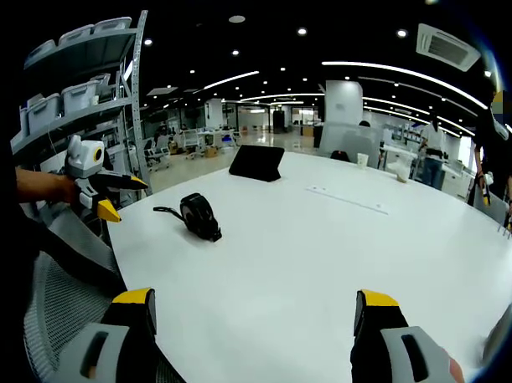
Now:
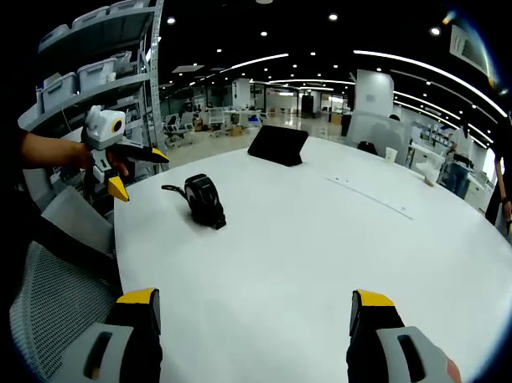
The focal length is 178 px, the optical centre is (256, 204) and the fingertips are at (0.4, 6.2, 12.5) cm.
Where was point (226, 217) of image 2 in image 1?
[221, 230]
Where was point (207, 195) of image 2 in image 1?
[204, 211]
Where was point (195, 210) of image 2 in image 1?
[192, 226]
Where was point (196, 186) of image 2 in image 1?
[193, 204]
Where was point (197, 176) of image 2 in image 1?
[192, 195]
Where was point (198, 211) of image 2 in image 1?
[195, 227]
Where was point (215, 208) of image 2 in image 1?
[211, 223]
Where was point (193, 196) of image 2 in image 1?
[190, 213]
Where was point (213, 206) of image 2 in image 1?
[209, 222]
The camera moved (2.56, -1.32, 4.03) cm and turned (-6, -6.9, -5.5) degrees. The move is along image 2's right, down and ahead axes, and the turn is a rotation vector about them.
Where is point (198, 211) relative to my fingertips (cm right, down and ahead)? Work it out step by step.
Same point in image 1: (195, 227)
Lens distortion: small
With the camera's turn undone = (195, 227) rotated by (6, 6.9, 5.5) degrees = (217, 203)
Disparity in x = 217 - 198 = 19 px
Pixels from centre = 217 - 256 = -39 px
Depth = (focal length * move right - pixels from centre * move ahead) / disparity = (178 * 2.56 - (-39) * 4.03) / 19 = (455.68 - (-157.17)) / 19 = 612.85 / 19 = 32.3 cm
Right of the camera: about -10.9 cm
Down from the camera: about 1.3 cm
Offset = (right, down, depth) - fingertips = (-10.9, 1.3, 32.3) - (0.4, 6.2, 12.5) = (-11.3, -4.9, 19.8) cm
Between the fingers? no
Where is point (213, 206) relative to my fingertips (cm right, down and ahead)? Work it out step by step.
Same point in image 1: (209, 222)
Lens distortion: small
With the camera's turn undone = (209, 222) rotated by (6, 6.9, 5.5) degrees = (231, 200)
Disparity in x = 231 - 213 = 18 px
Pixels from centre = 231 - 256 = -25 px
Depth = (focal length * move right - pixels from centre * move ahead) / disparity = (178 * 2.56 - (-25) * 4.03) / 18 = (455.68 - (-100.75)) / 18 = 556.43 / 18 = 30.9 cm
Right of the camera = (x - centre x) * depth / focal length = (213 - 256) * 30.9 / 178 = -7.5 cm
Down from the camera = (y - centre y) * depth / focal length = (206 - 204) * 30.9 / 178 = 0.3 cm
Offset = (right, down, depth) - fingertips = (-7.5, 0.3, 30.9) - (0.4, 6.2, 12.5) = (-7.9, -5.9, 18.4) cm
Between the fingers? no
